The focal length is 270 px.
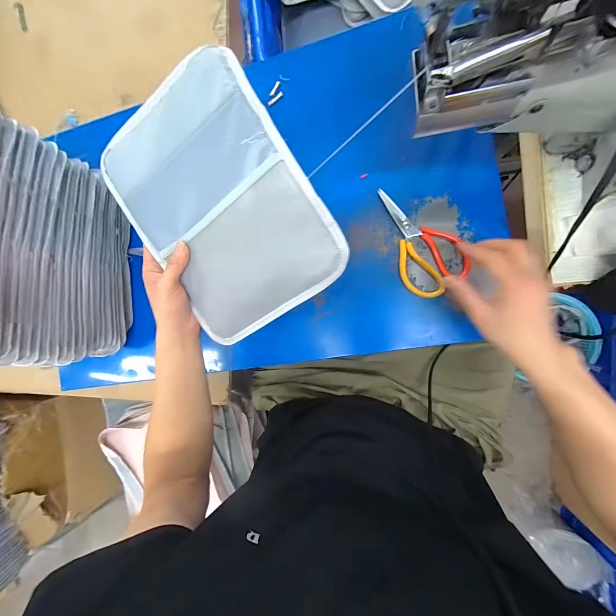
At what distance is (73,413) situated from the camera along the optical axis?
0.796 m

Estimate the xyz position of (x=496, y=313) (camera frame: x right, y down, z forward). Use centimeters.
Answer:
(22.6, 0.6, 32.2)

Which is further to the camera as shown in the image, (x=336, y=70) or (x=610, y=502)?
(x=336, y=70)

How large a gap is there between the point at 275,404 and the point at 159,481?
0.801ft

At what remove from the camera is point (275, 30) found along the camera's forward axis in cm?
65.3

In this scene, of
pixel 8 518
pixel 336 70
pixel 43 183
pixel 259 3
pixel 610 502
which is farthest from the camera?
pixel 8 518

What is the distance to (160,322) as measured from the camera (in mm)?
363

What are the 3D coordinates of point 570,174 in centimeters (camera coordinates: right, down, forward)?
(34.6, -17.6, 35.4)

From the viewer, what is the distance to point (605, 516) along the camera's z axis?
0.919 feet

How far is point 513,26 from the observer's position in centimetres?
20.8

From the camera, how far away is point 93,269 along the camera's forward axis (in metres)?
0.460

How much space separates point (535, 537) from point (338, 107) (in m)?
1.288

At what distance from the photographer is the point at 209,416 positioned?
40.6cm

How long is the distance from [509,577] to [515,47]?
0.378 m

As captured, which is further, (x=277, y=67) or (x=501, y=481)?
(x=501, y=481)

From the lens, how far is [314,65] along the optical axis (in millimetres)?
474

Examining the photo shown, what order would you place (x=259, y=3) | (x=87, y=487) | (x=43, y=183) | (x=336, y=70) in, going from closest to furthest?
(x=43, y=183) → (x=336, y=70) → (x=259, y=3) → (x=87, y=487)

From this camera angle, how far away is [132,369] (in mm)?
696

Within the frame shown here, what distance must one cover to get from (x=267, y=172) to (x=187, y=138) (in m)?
0.117

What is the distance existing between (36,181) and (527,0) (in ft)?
1.854

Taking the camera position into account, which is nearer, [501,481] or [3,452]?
[3,452]

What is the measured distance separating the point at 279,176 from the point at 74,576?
401 mm

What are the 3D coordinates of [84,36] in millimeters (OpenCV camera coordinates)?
(-503, -611, 604)
